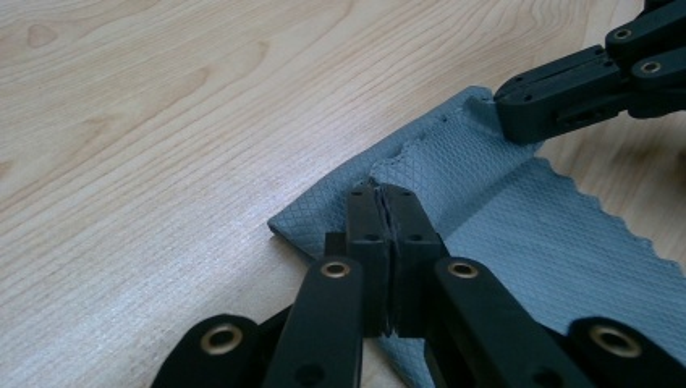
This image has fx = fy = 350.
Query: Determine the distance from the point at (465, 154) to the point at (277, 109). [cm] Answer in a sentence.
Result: I get 8.3 centimetres.
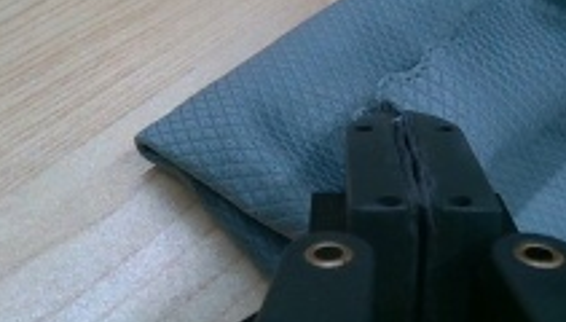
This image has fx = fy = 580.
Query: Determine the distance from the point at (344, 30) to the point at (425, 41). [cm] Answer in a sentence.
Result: I get 2.2 centimetres.
